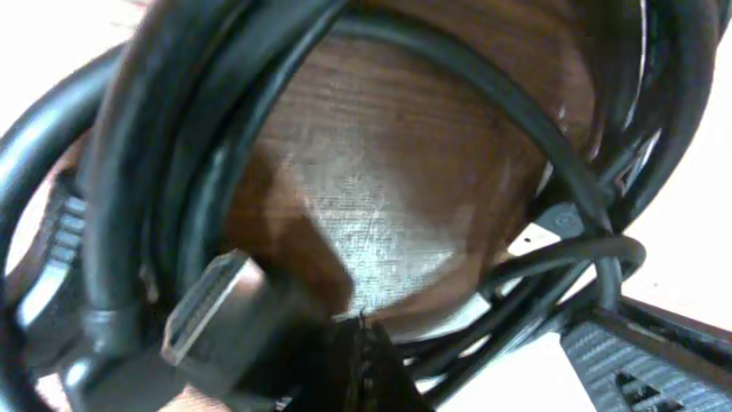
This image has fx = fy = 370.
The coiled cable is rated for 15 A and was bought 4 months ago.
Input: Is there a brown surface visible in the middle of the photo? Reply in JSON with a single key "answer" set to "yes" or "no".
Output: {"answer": "yes"}
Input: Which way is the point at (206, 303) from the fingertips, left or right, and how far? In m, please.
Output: Left 0.025 m.
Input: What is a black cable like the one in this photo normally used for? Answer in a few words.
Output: carrying power or signals
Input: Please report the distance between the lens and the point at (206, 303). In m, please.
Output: ~0.061 m.
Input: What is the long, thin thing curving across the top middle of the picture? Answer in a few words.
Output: a black cable
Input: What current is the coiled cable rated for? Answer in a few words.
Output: 15 A
